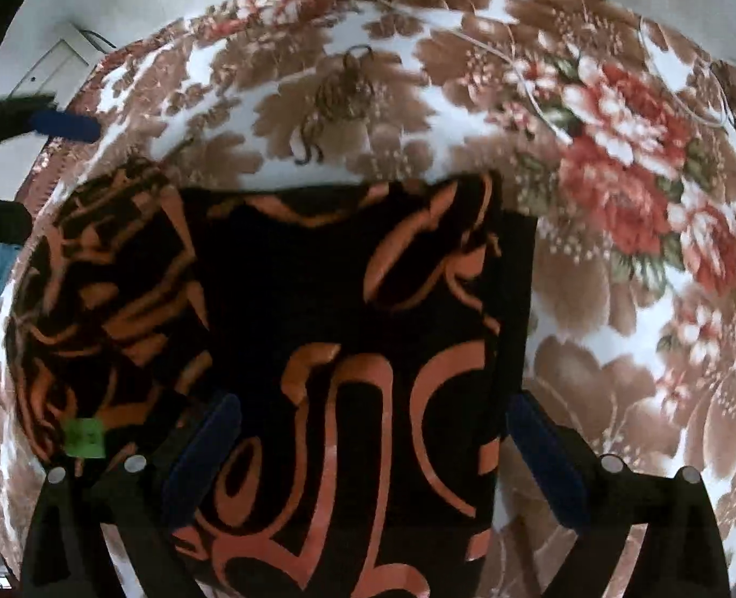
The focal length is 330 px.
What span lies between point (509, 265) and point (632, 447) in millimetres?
174

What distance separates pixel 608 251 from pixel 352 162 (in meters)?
0.242

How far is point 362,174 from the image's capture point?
0.938 feet

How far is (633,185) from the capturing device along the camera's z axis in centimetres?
24.1

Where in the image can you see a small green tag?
(84,437)

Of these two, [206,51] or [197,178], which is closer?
[197,178]

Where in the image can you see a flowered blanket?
(617, 331)

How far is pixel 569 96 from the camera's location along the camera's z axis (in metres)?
0.279

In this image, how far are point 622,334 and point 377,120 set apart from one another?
30.2 centimetres

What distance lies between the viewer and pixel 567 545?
5.70 inches

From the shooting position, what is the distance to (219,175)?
0.312 m

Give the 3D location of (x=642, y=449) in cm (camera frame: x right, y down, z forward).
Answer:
(20.9, 11.5, 16.8)

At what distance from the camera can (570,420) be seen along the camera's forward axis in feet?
0.625

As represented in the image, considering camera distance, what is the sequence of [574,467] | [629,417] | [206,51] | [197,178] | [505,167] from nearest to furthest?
[574,467] < [629,417] < [505,167] < [197,178] < [206,51]

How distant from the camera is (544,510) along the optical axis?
0.162 metres

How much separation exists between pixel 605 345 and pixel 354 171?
25.9 cm

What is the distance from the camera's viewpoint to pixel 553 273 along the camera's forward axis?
0.226m

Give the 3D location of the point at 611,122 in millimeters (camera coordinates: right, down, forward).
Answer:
(278, -206, 263)

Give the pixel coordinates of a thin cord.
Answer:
(528, 89)
